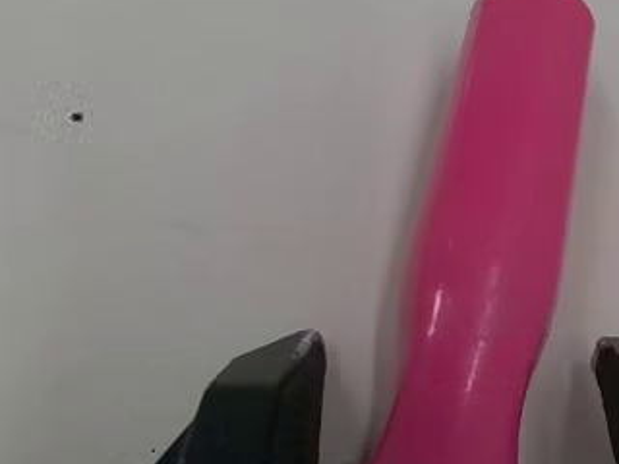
Of point [308, 113] and point [285, 352], the one sitting further away is point [308, 113].
Point [308, 113] and point [117, 312] sit about five centimetres from each other.
The camera sees the pink-handled screwdriver @ [488, 240] at a depth of ten centimetres.
The camera sees point [161, 362] at a depth of eleven centimetres.
Relative to the camera, point [356, 188] sits at a depth of twelve centimetres.
From where the picture was taken, point [117, 312] is about eleven centimetres away.
